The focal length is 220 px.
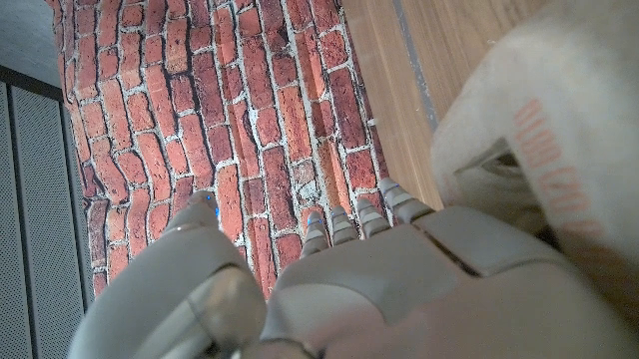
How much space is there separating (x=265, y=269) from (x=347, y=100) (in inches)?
16.91

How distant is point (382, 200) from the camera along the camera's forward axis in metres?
0.511

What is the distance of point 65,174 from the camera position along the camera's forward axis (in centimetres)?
120.3

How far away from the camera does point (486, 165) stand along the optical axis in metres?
0.087

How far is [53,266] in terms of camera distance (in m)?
1.061

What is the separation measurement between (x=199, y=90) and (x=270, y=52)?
21.1 cm

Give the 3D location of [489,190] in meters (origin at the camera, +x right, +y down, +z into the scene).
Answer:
(0.071, 0.002, 0.090)

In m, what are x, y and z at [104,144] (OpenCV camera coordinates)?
(-0.589, -0.106, 0.623)

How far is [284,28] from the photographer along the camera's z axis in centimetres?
59.7

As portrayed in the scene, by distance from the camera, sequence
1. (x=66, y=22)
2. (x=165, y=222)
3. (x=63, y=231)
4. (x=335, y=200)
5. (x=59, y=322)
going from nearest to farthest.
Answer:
1. (x=335, y=200)
2. (x=165, y=222)
3. (x=66, y=22)
4. (x=59, y=322)
5. (x=63, y=231)

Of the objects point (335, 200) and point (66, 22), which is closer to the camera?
point (335, 200)

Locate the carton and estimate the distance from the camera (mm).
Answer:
[559,131], 49 mm

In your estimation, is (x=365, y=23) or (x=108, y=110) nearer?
(x=365, y=23)

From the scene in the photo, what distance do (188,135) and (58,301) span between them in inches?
45.47

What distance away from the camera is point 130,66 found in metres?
0.614

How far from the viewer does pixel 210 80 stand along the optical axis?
1.948ft

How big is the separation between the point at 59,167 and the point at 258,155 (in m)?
1.363

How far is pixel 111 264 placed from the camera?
0.608m
